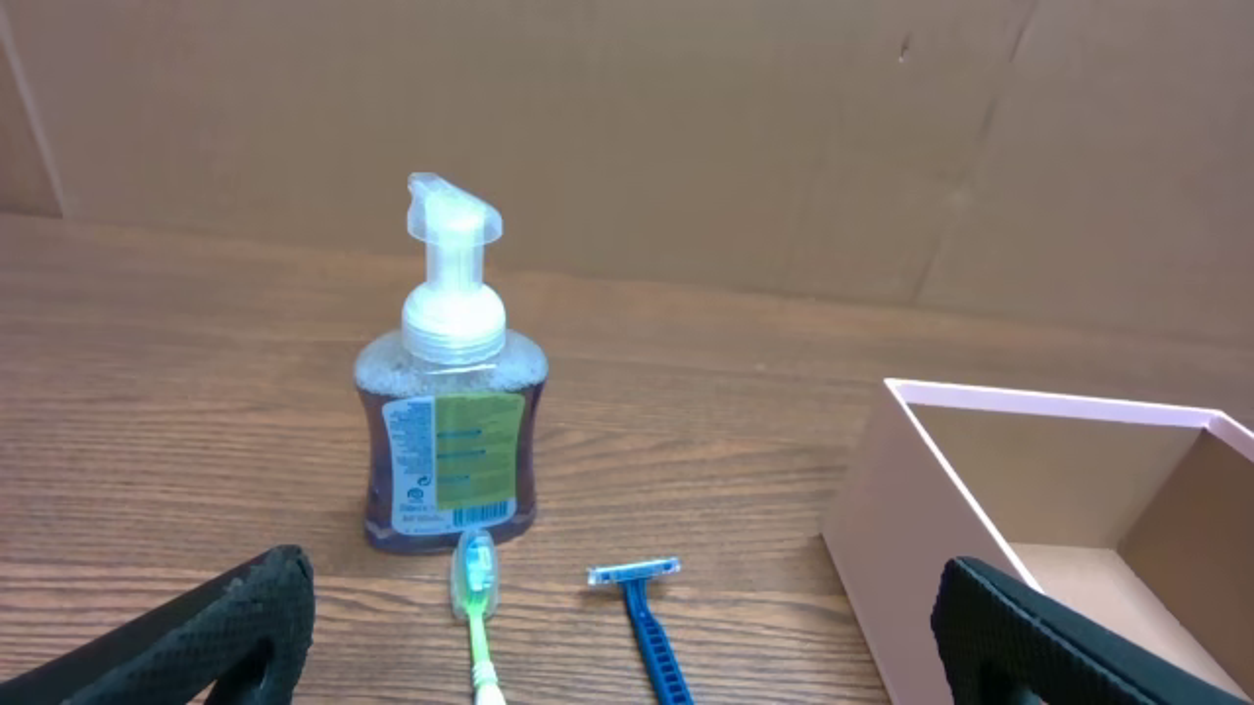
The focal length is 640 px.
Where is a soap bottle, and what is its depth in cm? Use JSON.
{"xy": [451, 371], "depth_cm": 25.8}
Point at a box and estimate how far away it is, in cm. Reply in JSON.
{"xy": [1086, 490], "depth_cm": 34.6}
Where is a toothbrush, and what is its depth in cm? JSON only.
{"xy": [477, 580], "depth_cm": 27.5}
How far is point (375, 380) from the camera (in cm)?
25.6
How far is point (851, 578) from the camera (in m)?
0.313
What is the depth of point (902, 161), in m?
0.582
